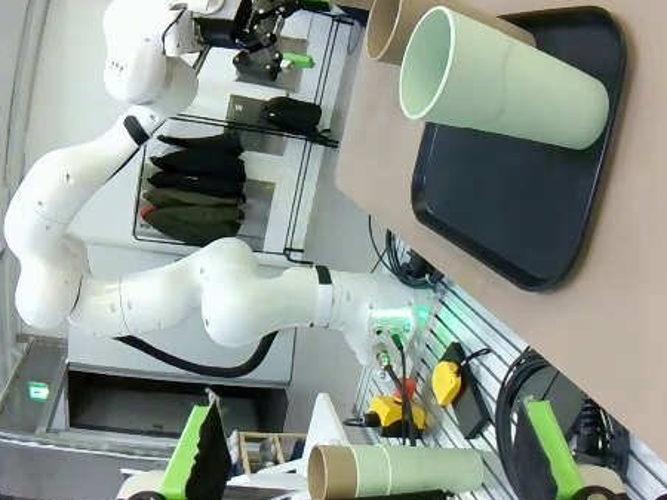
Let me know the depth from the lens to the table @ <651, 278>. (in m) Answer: 0.34 metres
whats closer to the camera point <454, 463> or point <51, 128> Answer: point <454, 463>
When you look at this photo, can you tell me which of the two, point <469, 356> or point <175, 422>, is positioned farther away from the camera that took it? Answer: point <175, 422>
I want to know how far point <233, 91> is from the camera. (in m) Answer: 4.10 metres
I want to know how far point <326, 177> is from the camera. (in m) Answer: 4.22 metres
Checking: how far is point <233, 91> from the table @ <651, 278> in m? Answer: 4.10 metres
